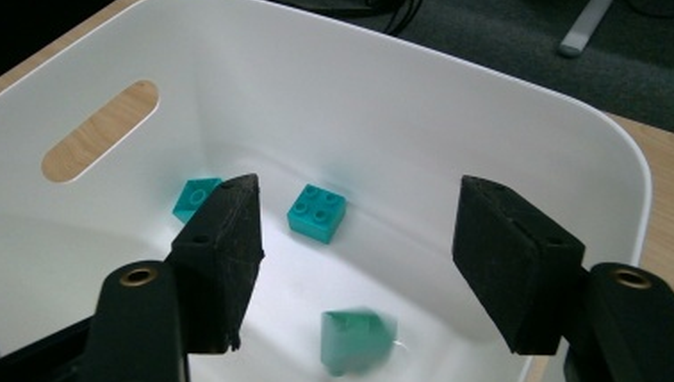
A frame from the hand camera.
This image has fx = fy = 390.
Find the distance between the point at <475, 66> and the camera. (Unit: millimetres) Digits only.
161

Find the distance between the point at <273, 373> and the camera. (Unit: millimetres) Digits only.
235

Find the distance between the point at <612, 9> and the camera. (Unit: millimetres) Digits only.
1453

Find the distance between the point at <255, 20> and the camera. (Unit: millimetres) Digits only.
214

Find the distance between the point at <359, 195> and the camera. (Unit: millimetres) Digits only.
289

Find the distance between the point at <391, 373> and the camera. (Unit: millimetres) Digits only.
231

